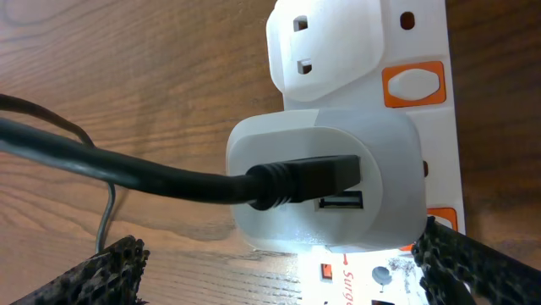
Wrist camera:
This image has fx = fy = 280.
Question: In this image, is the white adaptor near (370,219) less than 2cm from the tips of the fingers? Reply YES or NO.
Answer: NO

